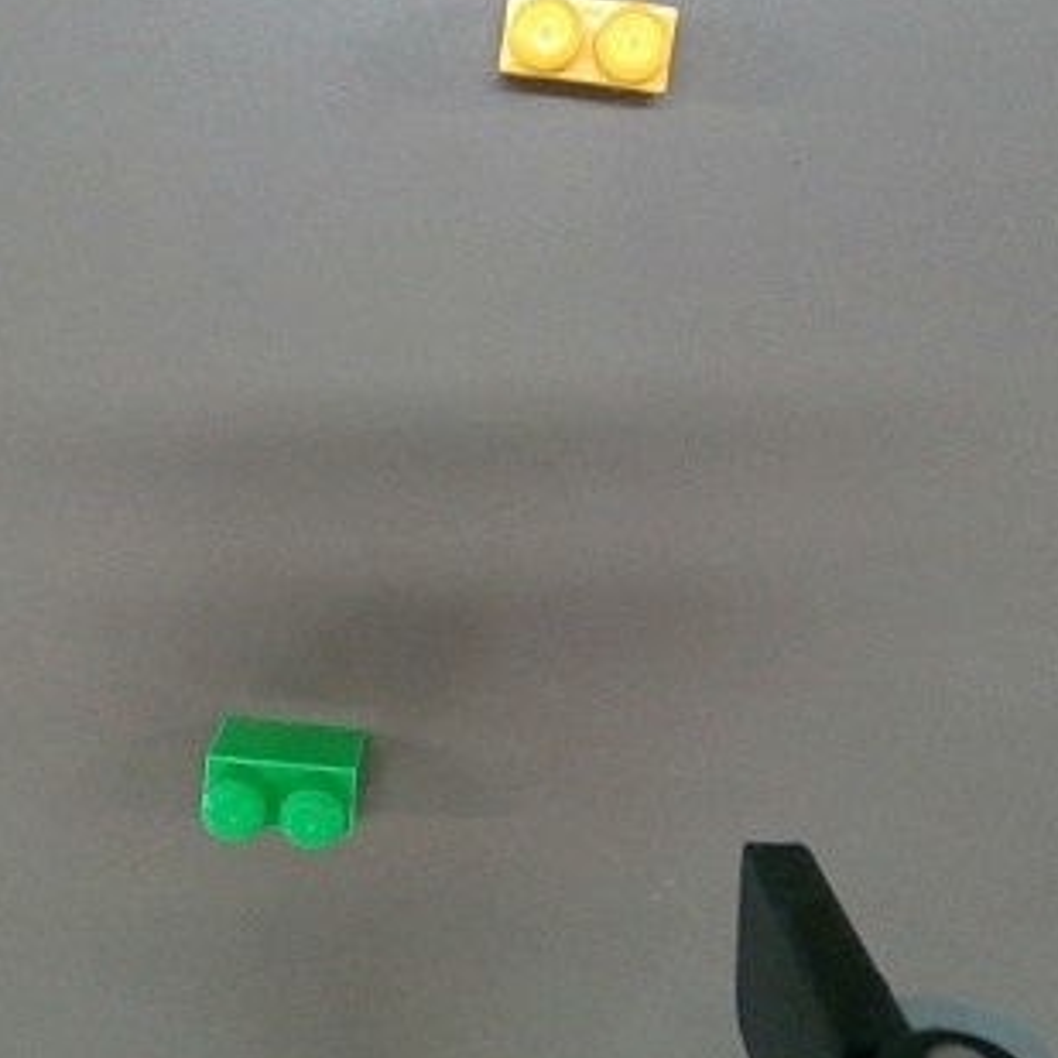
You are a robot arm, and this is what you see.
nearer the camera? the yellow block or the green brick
The yellow block.
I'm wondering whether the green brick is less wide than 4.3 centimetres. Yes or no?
No.
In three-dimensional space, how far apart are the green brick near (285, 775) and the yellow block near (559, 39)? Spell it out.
Thirty-one centimetres.
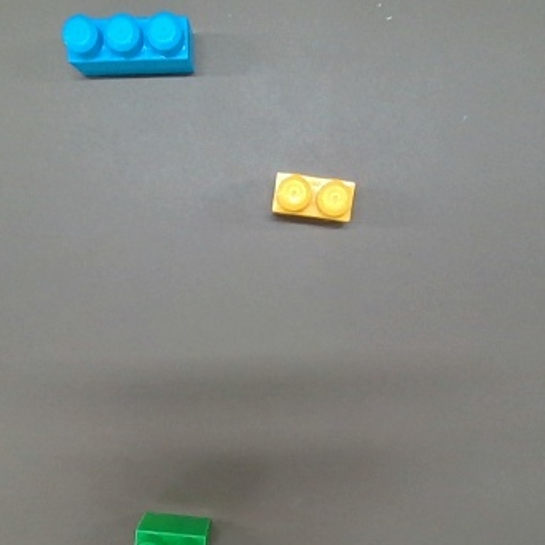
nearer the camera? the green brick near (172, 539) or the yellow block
The yellow block.
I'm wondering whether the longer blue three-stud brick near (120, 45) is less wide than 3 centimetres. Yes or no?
No.
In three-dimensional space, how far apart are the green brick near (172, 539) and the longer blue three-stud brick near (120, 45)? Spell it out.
Forty-one centimetres.
